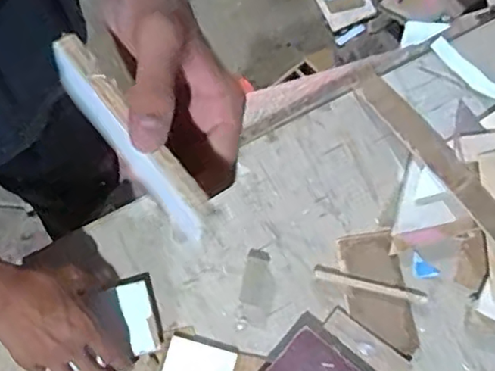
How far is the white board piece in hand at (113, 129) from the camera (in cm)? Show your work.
Endpoints: (54, 43), (204, 228)
Physical size ≈ 12.9 cm
Apparent size = √((204 − 54)² + (228 − 43)²) = 238 px
Focal length ≈ 580 px
Distance = focal length × physical size ÷ apparent size = 580 × 12.9 ÷ 238 = 31.4 cm
